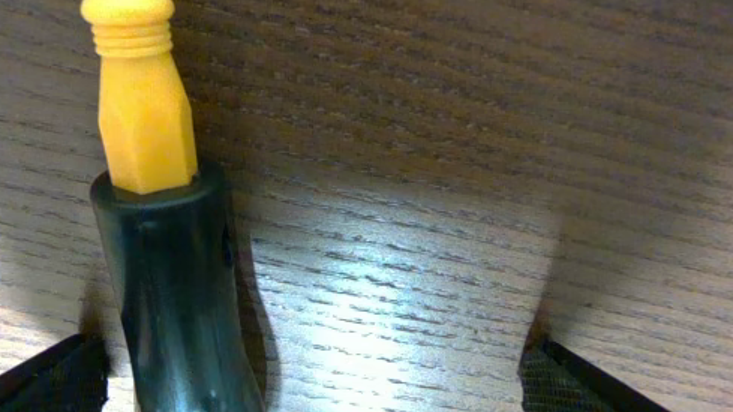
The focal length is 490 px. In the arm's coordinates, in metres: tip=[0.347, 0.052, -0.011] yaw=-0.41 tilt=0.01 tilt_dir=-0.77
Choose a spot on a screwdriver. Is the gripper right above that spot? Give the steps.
Screwdriver: pixel (158, 194)
Spot straight below the gripper: (312, 356)
Offset right in the picture: about -0.020 m
Offset up in the picture: about 0.044 m
Picture right, in the arm's axes = (cos(yaw), sin(yaw)) = (cos(-0.41), sin(-0.41)) = (0.917, -0.399)
Picture up, in the arm's axes = (-sin(yaw), cos(yaw)) = (0.399, 0.917)
Move = offset right * picture right + offset up * picture up = -0.020 * (0.917, -0.399) + 0.044 * (0.399, 0.917) = (-0.001, 0.048) m
Target = tip + move = (0.347, 0.052) + (-0.001, 0.048) = (0.346, 0.100) m
Distance to move = sqrt((-0.001)^2 + 0.048^2) = 0.048 m
Lined up (within 0.02 m)? 0.048 >= 0.02, so no
